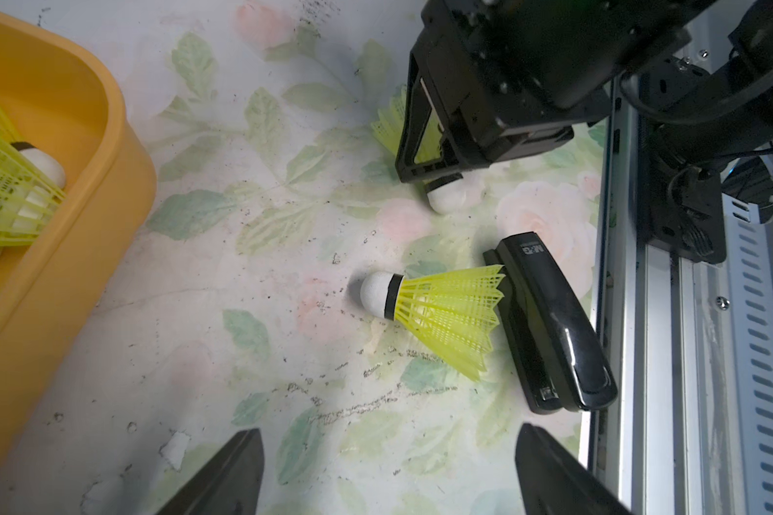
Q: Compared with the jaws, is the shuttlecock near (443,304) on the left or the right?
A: right
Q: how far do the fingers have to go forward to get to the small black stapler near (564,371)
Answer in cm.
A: 6.8
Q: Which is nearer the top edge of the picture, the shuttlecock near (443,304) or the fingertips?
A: the shuttlecock near (443,304)
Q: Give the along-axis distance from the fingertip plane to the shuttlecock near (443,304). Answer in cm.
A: 8.6
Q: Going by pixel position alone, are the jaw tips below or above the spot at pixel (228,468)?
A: above
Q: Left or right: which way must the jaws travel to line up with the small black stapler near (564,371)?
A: right
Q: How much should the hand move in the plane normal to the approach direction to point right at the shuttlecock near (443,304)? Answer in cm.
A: 3.0 to the right, 2.1 down
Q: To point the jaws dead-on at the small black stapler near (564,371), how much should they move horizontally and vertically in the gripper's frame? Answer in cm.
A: 9.5 to the right, 4.9 down
